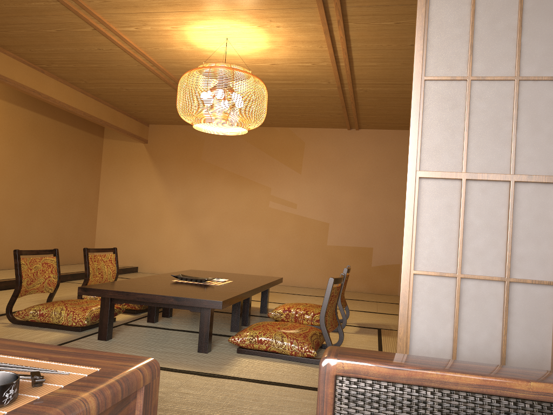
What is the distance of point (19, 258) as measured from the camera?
11.7 feet

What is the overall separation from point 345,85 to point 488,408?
4.74m

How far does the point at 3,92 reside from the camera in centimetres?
603

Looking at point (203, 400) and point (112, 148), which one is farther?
point (112, 148)

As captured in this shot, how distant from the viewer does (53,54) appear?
4987mm

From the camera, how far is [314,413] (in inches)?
84.8

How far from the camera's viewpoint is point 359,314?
5.13 m

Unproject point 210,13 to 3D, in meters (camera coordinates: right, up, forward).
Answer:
(-0.52, 1.61, 3.79)

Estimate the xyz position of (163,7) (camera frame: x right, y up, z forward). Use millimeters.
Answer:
(-881, 1641, 3747)

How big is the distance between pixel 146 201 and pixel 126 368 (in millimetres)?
7361

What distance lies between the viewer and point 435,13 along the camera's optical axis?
8.43 ft

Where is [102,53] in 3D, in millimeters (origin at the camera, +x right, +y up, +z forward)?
(-1773, 1661, 4873)

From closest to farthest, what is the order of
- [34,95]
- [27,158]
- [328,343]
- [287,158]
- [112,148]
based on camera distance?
[328,343] → [34,95] → [27,158] → [287,158] → [112,148]

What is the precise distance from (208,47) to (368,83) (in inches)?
70.6

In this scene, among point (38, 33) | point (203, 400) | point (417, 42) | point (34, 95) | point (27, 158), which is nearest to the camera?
point (417, 42)

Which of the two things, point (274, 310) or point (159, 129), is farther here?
point (159, 129)

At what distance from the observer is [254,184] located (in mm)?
7685

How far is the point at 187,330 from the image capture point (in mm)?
3712

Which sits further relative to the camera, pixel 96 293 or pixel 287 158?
pixel 287 158

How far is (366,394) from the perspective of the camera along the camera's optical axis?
1.03 metres

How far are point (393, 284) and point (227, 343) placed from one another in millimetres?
4338

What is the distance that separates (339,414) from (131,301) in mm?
2434

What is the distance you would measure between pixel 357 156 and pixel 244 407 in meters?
5.68
